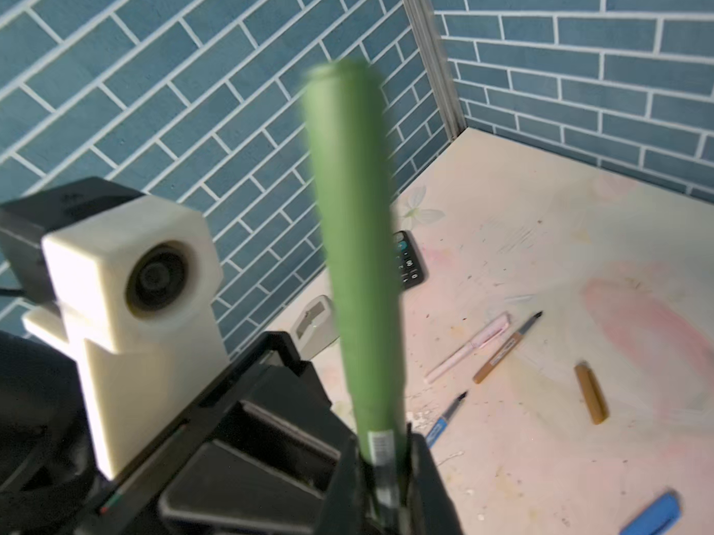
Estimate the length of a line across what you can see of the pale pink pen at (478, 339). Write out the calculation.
Physical span ≈ 13.8 cm
Edge pixels: (425, 378), (509, 318)
Span in the image = √((509 - 425)² + (378 - 318)²) = 103 px
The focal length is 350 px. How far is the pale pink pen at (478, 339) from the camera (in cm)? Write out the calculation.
Distance from the camera = focal length · physical span / span in the image = 350 · 13.8 / 103 = 46.9 cm
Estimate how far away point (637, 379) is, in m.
0.378
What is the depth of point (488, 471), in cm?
39.1
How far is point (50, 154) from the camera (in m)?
0.433
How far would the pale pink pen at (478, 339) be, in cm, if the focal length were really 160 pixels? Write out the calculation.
Distance from the camera = focal length · physical span / span in the image = 160 · 13.8 / 103 = 21.4 cm
